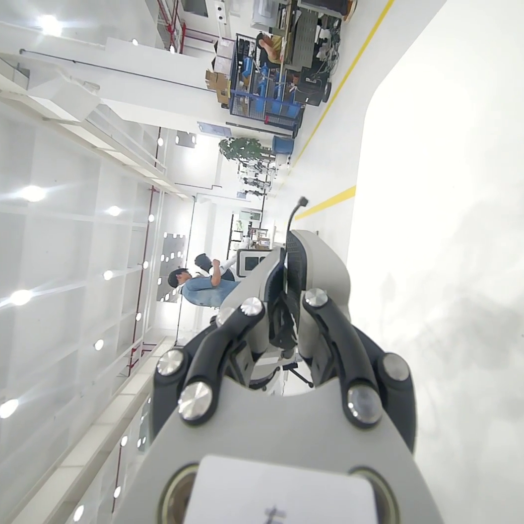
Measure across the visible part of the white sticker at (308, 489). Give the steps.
Physical size ~ 3.5 cm
Opposite edges: (193, 489), (372, 489)
Apparent size = 372 - 193 = 179 px
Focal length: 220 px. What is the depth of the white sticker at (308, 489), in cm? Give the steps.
Depth = focal length * physical size / apparent size = 220 * 3.5 / 179 = 4.3 cm
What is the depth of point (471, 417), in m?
0.190
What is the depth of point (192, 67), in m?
4.349
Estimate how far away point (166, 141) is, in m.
6.858
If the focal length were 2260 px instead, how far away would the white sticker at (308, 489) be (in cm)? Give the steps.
Depth = focal length * physical size / apparent size = 2260 * 3.5 / 179 = 44.2 cm
